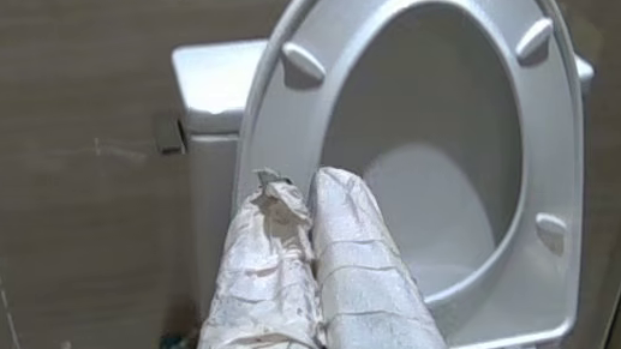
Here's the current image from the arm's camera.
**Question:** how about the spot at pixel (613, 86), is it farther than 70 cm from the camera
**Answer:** Yep.

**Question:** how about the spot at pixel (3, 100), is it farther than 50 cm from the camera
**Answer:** Yep.

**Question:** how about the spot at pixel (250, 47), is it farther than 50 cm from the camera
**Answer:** Yep.

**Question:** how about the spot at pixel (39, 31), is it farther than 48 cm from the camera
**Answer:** Yep.

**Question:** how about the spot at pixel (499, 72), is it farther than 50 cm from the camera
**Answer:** Yep.

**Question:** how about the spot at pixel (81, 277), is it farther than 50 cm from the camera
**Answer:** Yep.

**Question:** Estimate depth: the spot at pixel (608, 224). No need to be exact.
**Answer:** 128 cm.

